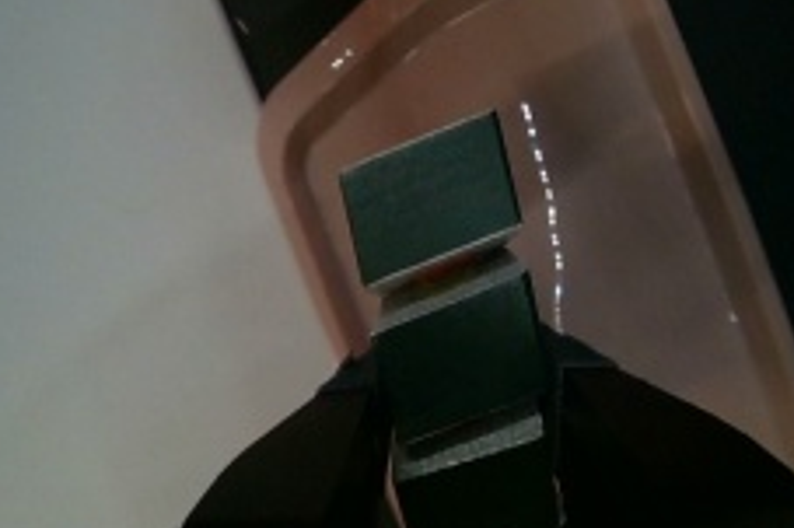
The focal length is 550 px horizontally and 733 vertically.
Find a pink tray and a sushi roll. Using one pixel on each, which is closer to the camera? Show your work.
Pink tray: pixel (669, 183), depth ≈ 20.6 cm
Sushi roll: pixel (435, 211), depth ≈ 10.7 cm
Compare the depths: 10.7 < 20.6
Answer: sushi roll
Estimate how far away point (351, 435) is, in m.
0.094
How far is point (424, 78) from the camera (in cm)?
21.0
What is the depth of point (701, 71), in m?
0.206
